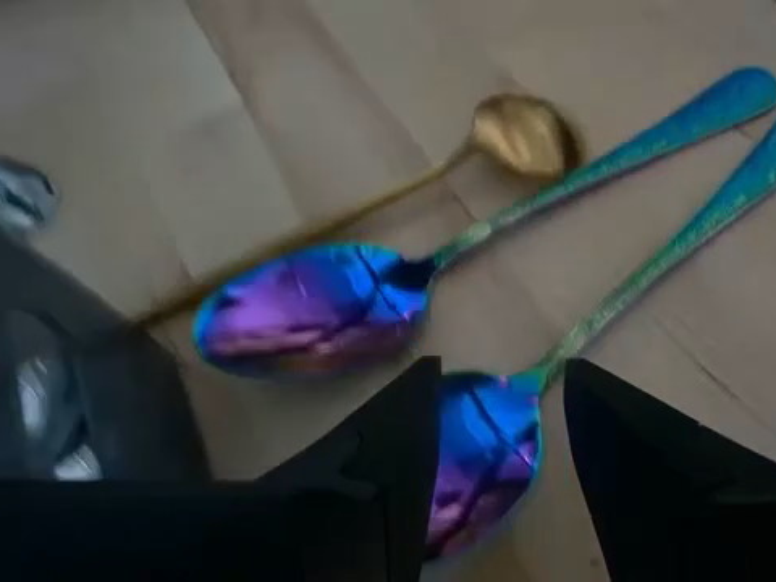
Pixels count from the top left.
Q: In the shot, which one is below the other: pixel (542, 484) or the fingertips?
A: In the shot, pixel (542, 484) is below the fingertips.
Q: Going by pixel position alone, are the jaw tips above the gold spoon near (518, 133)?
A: No.
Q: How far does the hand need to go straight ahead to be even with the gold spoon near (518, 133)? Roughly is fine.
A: The gold spoon near (518, 133) is 9 cm ahead.
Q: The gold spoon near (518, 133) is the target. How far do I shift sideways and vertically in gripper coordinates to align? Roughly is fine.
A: Move 1 cm right and 5 cm up.
